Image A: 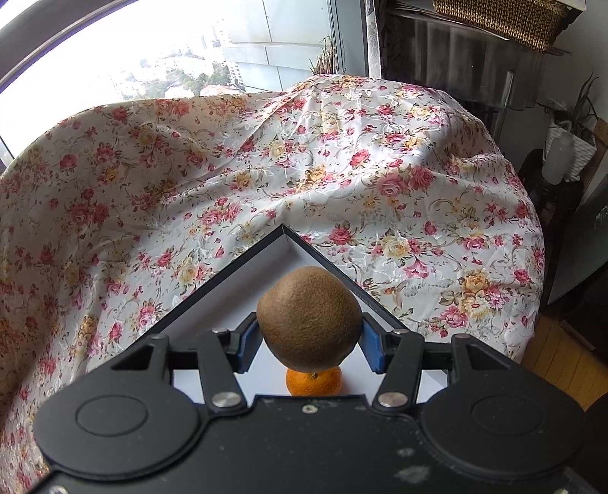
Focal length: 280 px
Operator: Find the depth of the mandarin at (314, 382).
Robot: 19.0 cm
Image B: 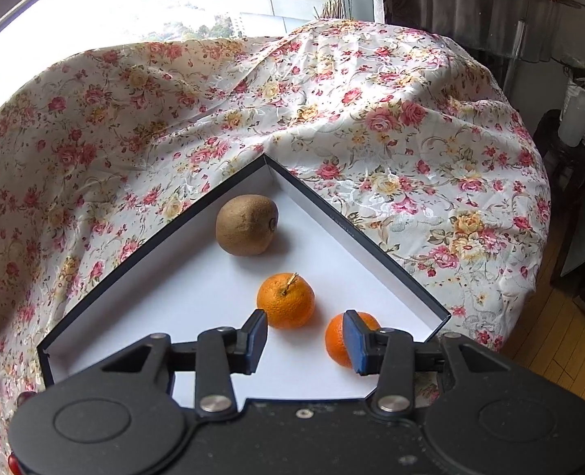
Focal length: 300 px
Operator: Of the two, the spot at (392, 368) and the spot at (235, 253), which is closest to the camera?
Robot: the spot at (392, 368)
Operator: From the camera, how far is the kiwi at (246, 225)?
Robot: 23.8 cm
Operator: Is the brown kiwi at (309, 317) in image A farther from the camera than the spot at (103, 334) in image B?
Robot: no
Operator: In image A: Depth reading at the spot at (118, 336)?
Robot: 26.8 cm
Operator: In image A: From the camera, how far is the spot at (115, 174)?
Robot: 31.5 cm
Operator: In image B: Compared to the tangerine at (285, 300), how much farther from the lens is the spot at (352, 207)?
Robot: 6.9 cm
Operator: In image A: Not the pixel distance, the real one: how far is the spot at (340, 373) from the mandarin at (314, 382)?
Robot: 2.5 cm
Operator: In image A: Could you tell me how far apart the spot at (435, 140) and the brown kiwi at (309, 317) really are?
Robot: 27.5 cm
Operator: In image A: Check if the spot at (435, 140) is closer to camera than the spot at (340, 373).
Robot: no
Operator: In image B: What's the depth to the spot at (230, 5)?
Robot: 271.0 cm
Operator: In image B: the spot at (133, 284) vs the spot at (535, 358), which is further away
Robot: the spot at (535, 358)
